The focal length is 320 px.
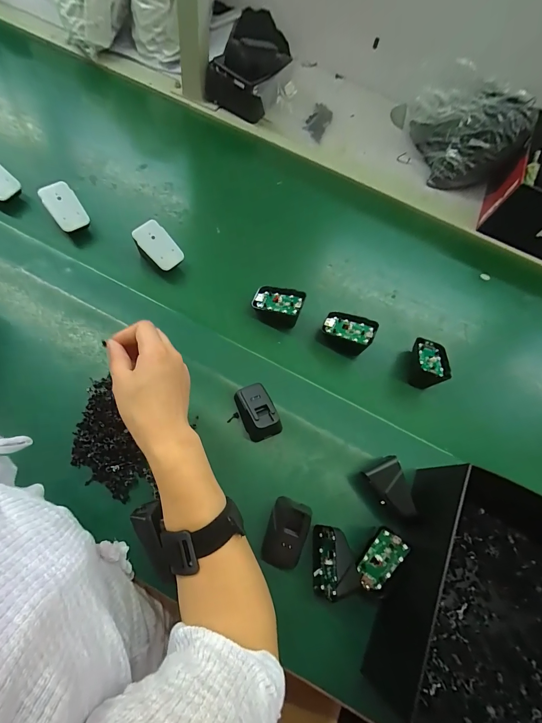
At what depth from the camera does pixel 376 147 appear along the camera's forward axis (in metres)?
0.638

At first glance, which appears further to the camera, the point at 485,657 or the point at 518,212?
the point at 518,212

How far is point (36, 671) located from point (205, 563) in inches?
4.97

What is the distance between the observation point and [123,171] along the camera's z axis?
54.0 cm

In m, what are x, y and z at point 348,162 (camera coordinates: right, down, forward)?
(0.127, -0.348, 0.627)

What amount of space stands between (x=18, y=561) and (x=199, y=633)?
0.451 ft

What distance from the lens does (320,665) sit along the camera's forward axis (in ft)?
1.031

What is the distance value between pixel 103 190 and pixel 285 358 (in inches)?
15.52

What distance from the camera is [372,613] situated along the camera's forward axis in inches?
13.34

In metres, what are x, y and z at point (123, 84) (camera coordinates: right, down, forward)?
(-0.280, -0.503, 0.606)

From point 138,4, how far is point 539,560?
97.5 cm

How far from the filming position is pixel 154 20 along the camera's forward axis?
0.561m

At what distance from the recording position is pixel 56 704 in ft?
0.405

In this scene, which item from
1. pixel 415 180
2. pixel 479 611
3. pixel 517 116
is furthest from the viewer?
pixel 415 180

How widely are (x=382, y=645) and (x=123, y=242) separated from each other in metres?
0.610

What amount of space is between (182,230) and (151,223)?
79 millimetres

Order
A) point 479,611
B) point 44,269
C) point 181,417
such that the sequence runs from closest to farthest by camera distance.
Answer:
point 181,417 → point 479,611 → point 44,269

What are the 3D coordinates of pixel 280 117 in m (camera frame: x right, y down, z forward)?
(0.006, -0.428, 0.617)

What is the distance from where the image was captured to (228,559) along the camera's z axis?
243 millimetres

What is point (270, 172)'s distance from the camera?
575mm

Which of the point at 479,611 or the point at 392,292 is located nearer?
the point at 479,611

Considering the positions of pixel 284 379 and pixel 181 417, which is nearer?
pixel 181 417

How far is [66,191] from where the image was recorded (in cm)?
43.5
